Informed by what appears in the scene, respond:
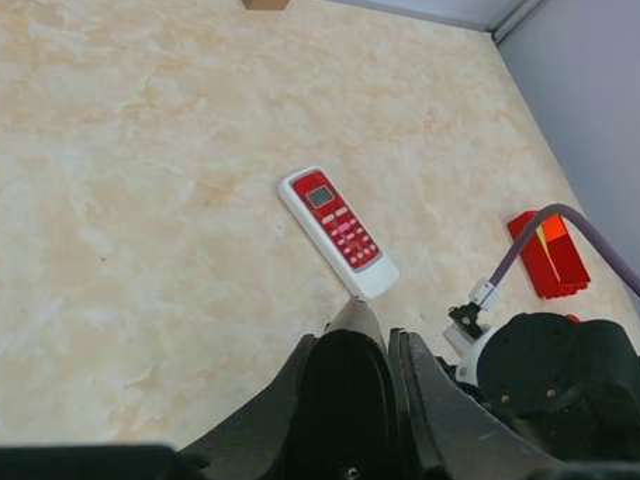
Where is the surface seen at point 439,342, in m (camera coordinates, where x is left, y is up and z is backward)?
(-0.114, -0.097, -0.565)

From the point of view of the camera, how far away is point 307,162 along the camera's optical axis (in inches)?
23.20

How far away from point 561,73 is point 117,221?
2.340ft

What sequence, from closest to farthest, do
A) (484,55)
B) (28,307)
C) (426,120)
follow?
1. (28,307)
2. (426,120)
3. (484,55)

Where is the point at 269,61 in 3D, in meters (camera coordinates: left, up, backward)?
(0.050, 0.181, -0.633)

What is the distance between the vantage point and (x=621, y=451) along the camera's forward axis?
273 millimetres

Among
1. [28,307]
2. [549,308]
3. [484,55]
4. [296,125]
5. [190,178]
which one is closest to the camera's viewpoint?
[28,307]

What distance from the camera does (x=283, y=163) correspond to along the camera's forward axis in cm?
57.4

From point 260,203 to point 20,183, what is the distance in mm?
186

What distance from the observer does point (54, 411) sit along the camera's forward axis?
376 mm

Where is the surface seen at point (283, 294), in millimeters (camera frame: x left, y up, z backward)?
(29, -45, -503)

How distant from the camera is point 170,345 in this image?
434mm

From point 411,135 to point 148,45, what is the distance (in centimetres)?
29.7

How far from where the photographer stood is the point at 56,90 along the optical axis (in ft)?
1.603

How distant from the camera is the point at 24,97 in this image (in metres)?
0.472

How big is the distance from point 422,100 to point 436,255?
8.78 inches

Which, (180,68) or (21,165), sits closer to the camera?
(21,165)

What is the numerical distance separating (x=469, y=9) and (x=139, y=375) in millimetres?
742

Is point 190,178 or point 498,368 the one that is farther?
point 190,178

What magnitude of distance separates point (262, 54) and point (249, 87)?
2.14 inches

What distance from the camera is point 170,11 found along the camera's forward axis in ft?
1.952

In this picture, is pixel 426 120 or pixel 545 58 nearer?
pixel 426 120

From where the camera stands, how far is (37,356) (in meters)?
0.387
